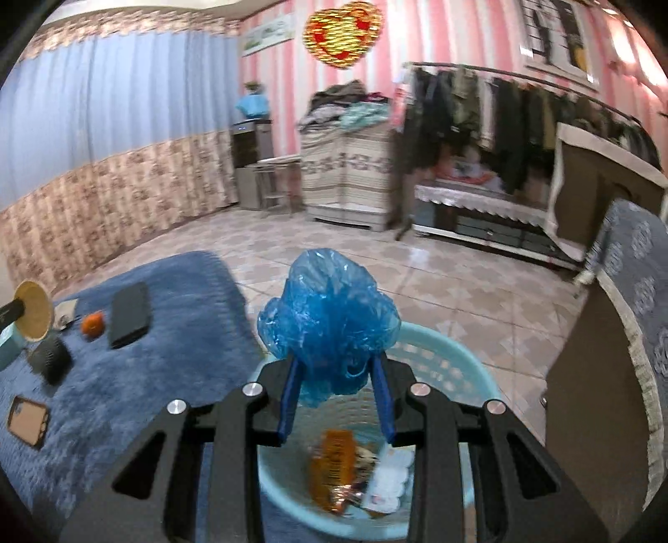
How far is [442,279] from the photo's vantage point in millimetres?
1352

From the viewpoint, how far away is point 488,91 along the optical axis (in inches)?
43.18

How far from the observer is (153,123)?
1.718 m

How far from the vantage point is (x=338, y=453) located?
32.1cm

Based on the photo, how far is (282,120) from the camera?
241.0cm

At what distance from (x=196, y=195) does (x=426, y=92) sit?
2.465 meters

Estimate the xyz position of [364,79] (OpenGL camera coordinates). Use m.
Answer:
(0.257, 1.747, -1.818)

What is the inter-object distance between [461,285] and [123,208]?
2.857 m

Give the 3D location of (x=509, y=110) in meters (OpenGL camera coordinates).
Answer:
(1.067, 1.001, -1.059)

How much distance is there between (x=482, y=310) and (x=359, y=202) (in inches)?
48.23

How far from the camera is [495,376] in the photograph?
0.754 meters

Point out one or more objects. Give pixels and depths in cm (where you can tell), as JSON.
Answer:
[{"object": "light blue mesh basket", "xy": [480, 376]}, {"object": "phone case", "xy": [27, 422]}, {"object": "brown cabinet", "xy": [593, 368]}, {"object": "crumpled blue plastic bag", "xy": [330, 318], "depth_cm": 9.6}]

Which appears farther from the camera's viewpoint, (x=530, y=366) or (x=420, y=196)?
(x=420, y=196)

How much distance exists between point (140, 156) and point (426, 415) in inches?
110.69

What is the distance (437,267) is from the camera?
1.467 m

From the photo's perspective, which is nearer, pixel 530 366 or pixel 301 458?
pixel 301 458

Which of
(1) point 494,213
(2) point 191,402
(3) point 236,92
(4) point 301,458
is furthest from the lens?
(3) point 236,92

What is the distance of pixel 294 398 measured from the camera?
0.267ft
